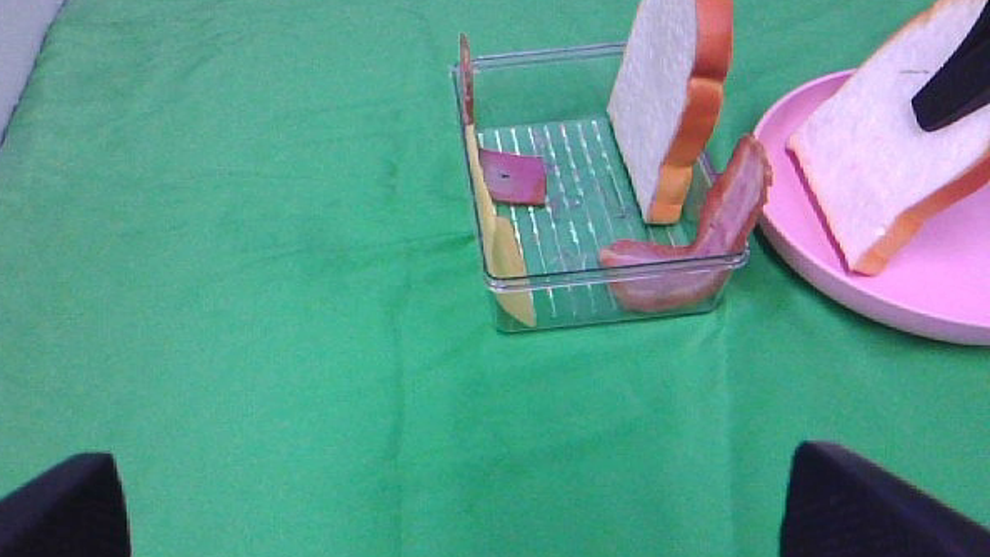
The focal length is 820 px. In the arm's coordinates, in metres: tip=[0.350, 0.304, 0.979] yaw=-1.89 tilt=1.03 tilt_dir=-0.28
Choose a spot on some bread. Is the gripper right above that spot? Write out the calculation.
Bread: pixel (880, 174)
Where the gripper would land: below the picture
Gap right in the picture ≈ 0.221 m
Gap up in the picture ≈ 0.272 m
Picture right, in the arm's axes = (cos(yaw), sin(yaw)) = (cos(-1.89), sin(-1.89)) = (-0.314, -0.949)
Picture up, in the arm's axes = (-sin(yaw), cos(yaw)) = (0.949, -0.314)
Move = gap right · picture right + gap up · picture up = 0.221 · (-0.314, -0.949) + 0.272 · (0.949, -0.314) = (0.189, -0.295) m
Goal = tip + move = (0.350, 0.304) + (0.189, -0.295) = (0.539, 0.009) m
Distance to move = √(0.189² + (-0.295)²) = 0.350 m
Lined up (within 0.02 m)? 0.350 ≥ 0.02, so no
